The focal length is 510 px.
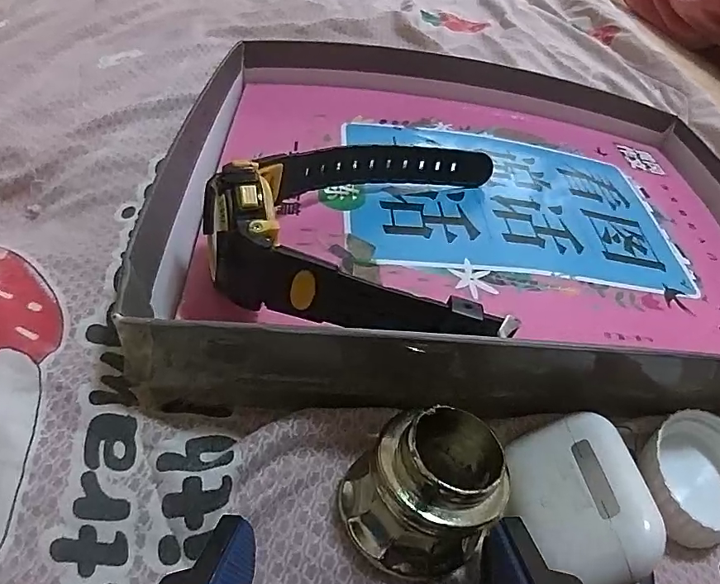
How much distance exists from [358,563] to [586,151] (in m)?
0.275

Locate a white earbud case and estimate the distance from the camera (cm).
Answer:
(584, 498), 11.9 cm

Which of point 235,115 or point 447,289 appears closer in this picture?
point 447,289

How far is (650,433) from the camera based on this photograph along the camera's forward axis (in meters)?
0.160

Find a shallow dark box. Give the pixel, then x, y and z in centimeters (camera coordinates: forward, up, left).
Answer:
(468, 370), at (13.6, -2.1, -3.0)

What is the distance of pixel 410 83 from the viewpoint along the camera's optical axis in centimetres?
29.9

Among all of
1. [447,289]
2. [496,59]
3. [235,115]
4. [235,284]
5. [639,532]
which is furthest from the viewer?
[496,59]

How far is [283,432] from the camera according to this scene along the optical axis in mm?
135

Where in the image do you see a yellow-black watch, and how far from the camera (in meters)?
(253, 225), 0.140 meters

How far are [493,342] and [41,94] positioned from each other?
0.314 m

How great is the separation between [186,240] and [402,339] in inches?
3.81

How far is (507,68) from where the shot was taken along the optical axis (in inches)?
11.60

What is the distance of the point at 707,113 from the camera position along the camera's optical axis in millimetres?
412

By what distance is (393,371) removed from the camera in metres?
0.136

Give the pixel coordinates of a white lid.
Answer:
(708,473)

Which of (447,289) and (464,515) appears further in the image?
(447,289)

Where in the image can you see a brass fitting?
(435,490)

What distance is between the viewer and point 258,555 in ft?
0.381

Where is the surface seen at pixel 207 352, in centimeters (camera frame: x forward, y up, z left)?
(12.7, -1.5, 3.9)

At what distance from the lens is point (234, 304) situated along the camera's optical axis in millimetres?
162

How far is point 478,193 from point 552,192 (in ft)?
0.145

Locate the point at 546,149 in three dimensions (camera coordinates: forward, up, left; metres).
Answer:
(0.279, 0.087, -0.107)
